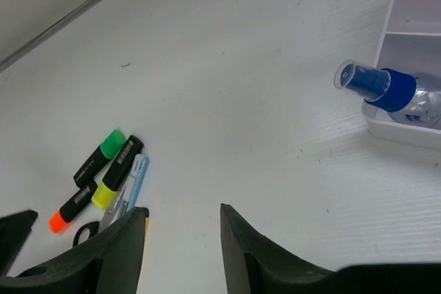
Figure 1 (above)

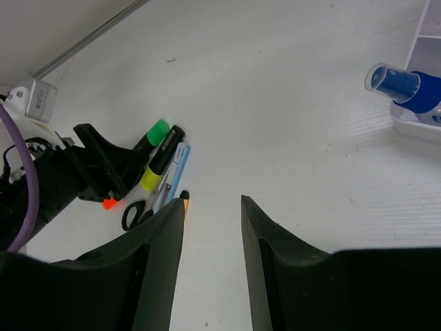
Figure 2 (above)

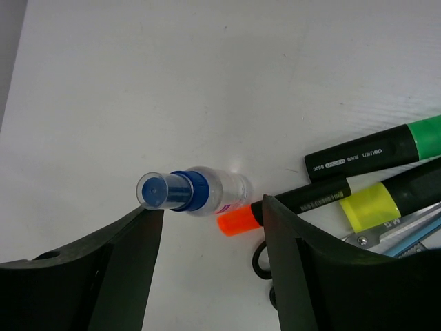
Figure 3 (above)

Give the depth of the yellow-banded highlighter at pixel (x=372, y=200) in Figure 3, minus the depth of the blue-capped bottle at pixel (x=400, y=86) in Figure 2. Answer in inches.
1.3 inches
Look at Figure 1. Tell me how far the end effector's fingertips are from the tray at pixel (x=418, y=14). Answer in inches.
9.9 inches
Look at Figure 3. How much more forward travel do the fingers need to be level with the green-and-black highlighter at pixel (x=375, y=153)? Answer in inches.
1.9 inches
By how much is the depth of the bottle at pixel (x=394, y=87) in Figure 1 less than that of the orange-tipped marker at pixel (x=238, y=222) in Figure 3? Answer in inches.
2.0 inches
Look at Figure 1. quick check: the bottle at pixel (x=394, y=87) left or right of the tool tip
Right
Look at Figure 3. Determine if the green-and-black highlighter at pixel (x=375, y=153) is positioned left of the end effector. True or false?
False
